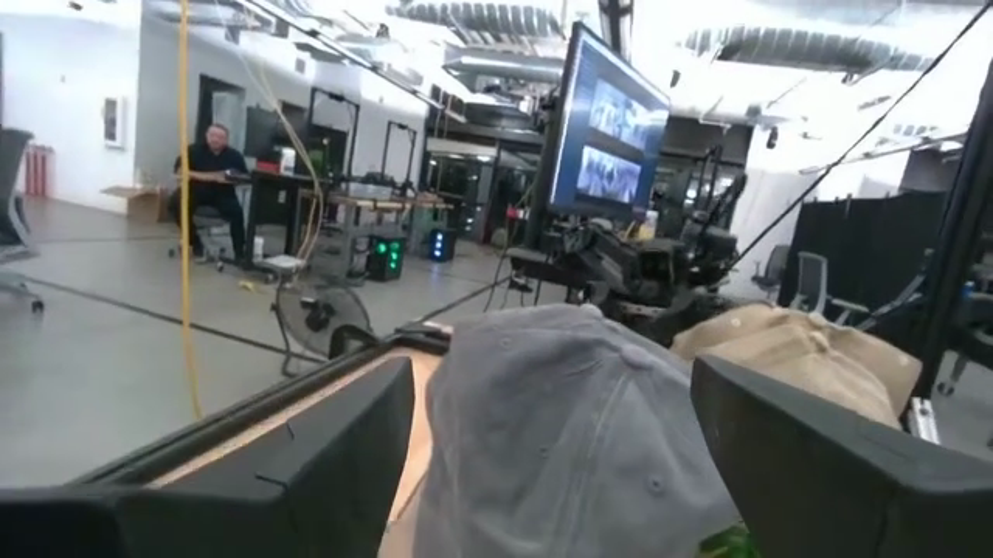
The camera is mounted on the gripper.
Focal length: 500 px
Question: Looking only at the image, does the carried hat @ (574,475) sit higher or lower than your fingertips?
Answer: lower

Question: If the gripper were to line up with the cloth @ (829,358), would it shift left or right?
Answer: right

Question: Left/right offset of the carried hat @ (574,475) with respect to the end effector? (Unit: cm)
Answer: right by 2.3

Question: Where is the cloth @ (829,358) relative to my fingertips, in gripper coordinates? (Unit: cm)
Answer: right by 23.8; down by 12.6; forward by 24.0

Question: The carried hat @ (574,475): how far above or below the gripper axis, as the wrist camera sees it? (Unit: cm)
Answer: down by 10.3

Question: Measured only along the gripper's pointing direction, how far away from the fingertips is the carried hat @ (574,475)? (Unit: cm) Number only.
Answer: 8.7

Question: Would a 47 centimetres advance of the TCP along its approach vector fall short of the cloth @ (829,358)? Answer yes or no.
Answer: no

